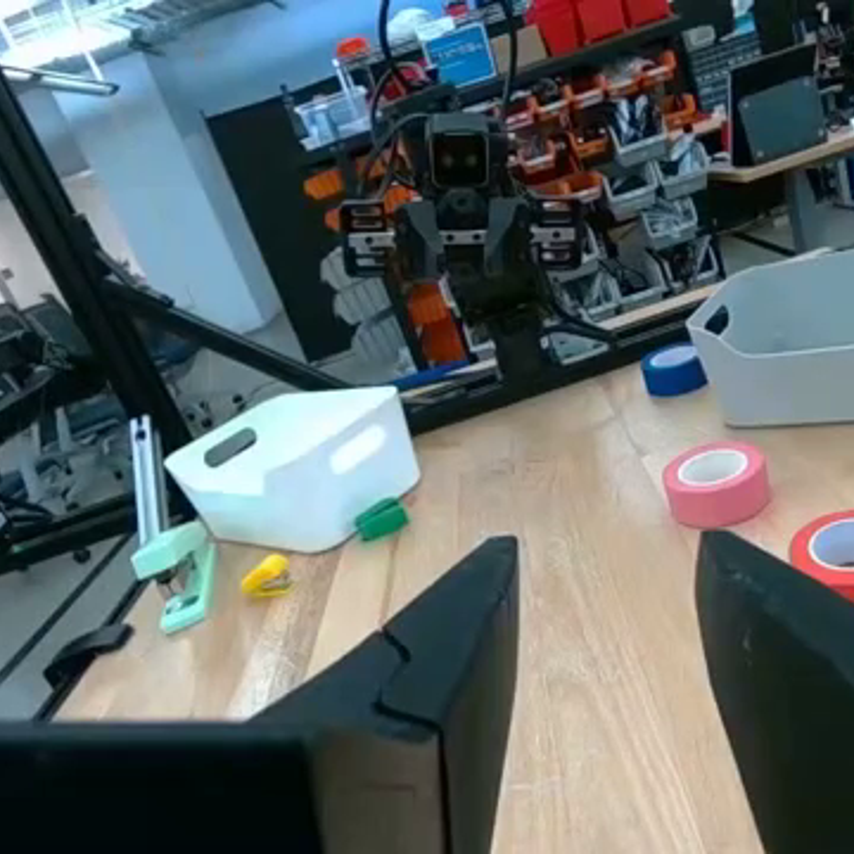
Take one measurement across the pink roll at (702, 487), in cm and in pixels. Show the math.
Physical size ≈ 5.8 cm
Edge pixels: (668, 494), (766, 476)
Size in pixels = √((766 - 668)² + (494 - 476)²) = 100 px
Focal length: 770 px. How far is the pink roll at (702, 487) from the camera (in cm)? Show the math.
Depth = focal length × physical size / size in pixels = 770 × 5.8 / 100 = 44.7 cm
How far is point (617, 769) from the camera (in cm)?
31.2
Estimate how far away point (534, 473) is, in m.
0.60
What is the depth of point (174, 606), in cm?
56.5
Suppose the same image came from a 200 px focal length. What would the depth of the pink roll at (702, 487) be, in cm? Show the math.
Depth = focal length × physical size / size in pixels = 200 × 5.8 / 100 = 11.6 cm
